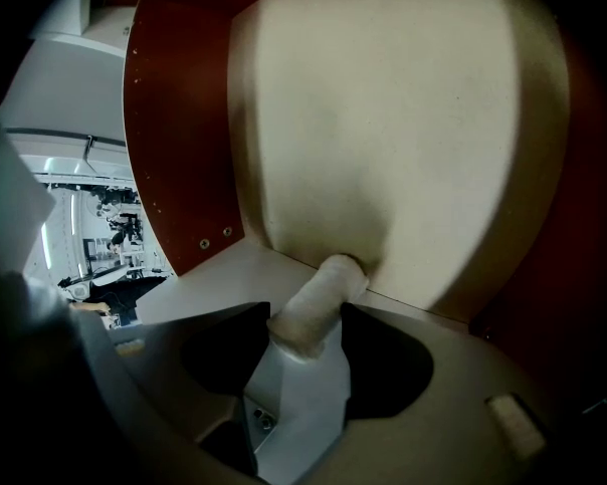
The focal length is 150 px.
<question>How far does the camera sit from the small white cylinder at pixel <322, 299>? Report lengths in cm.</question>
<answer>~10.0 cm</answer>
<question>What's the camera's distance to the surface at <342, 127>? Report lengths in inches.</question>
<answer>~3.2 in</answer>
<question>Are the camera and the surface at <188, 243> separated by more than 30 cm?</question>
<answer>Nope</answer>
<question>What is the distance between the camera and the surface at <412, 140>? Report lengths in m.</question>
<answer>~0.064 m</answer>
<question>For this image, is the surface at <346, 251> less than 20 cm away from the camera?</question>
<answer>Yep</answer>
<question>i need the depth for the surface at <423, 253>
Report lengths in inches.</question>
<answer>~3.7 in</answer>
